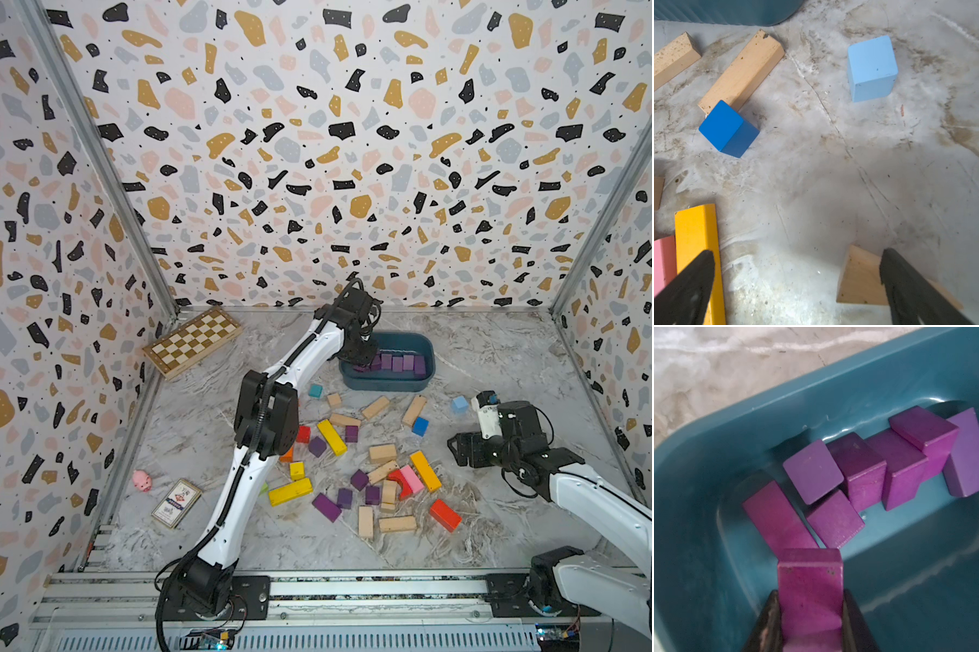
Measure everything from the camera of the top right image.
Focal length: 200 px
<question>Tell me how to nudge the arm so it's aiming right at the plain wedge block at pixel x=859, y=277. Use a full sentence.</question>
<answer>In the wrist camera view, aligning the jaws with the plain wedge block at pixel x=859, y=277 takes a move of 34 millimetres to the right and 25 millimetres down.</answer>
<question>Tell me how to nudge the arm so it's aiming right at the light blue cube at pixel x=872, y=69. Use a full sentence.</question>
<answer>In the wrist camera view, aligning the jaws with the light blue cube at pixel x=872, y=69 takes a move of 49 millimetres to the right and 71 millimetres up.</answer>
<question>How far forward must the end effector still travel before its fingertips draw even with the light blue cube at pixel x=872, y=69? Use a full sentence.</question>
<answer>Along the gripper's pointing direction, the light blue cube at pixel x=872, y=69 lies ahead of the fingertips by 82 millimetres.</answer>
